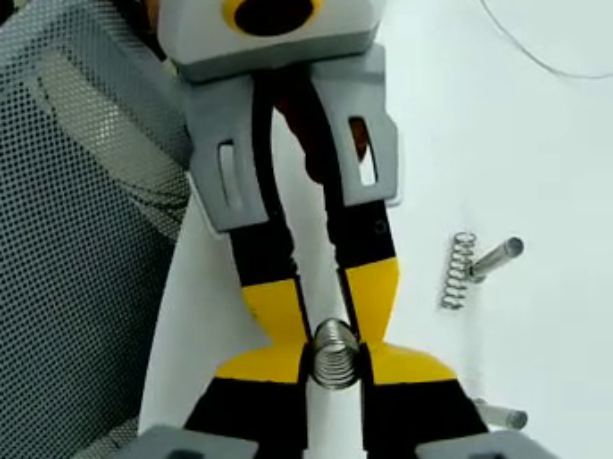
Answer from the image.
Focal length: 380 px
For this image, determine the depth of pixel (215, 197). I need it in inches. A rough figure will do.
5
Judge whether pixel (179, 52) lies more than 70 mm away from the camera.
yes
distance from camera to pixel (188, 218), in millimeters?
254
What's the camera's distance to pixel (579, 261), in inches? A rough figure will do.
9
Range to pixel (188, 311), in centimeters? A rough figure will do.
23
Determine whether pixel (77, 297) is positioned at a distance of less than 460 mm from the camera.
yes
